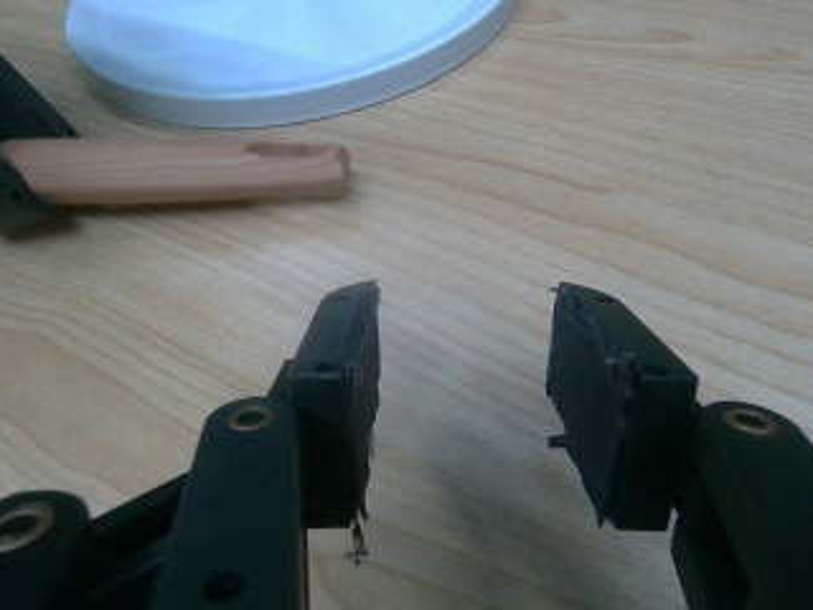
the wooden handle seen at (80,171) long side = 10.0 cm
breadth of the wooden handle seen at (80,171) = 1.9 cm
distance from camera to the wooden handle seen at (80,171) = 16.8 cm
